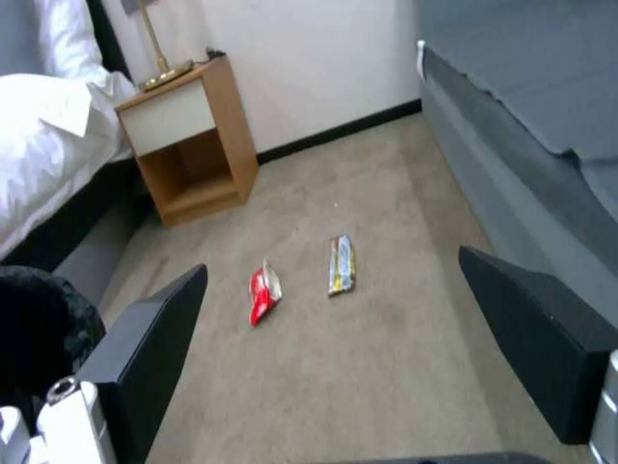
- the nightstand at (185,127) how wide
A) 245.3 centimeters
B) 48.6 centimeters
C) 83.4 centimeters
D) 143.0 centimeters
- B
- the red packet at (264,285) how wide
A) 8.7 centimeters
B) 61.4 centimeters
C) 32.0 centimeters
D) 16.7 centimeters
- A
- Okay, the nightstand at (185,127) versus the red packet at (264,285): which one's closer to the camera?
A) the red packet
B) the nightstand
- A
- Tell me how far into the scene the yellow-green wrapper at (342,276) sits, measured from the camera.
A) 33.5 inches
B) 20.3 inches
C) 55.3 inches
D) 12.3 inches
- A
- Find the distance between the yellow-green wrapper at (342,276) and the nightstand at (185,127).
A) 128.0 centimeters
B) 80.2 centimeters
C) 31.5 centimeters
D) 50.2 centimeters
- B
